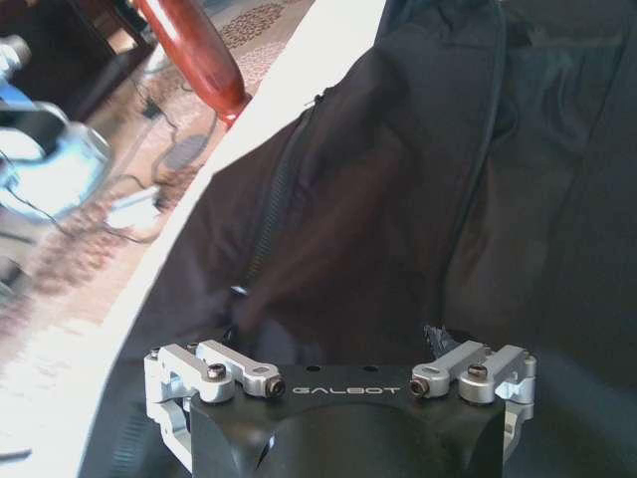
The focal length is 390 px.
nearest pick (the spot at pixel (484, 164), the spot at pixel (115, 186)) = The spot at pixel (484, 164).
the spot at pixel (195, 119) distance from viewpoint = 6.9 ft.
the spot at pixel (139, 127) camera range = 7.6 ft.
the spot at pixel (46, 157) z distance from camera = 6.3 ft.
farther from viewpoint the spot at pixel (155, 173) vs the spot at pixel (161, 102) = The spot at pixel (161, 102).
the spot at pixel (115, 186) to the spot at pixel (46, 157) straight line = 1.2 ft.
